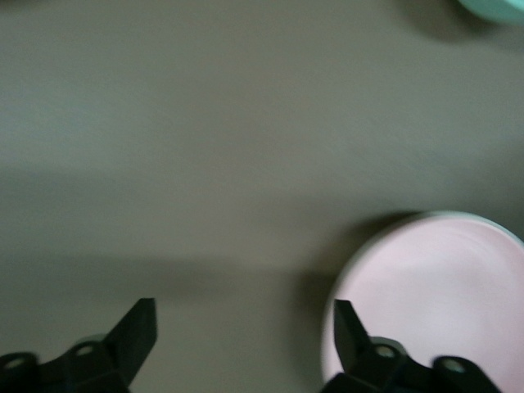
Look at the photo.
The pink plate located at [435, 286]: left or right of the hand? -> right
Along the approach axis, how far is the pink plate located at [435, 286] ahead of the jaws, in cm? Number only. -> 9.8
